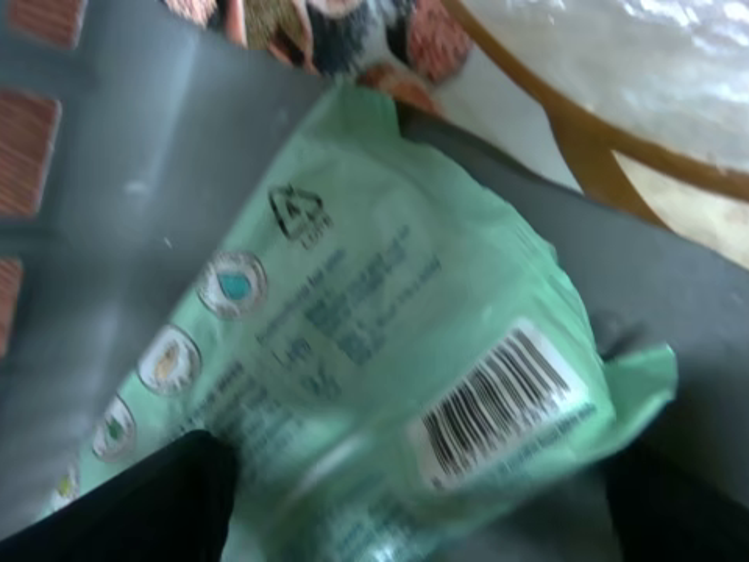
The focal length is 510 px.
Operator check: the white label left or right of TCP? right
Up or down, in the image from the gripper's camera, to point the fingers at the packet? up
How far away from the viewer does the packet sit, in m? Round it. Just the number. 0.08
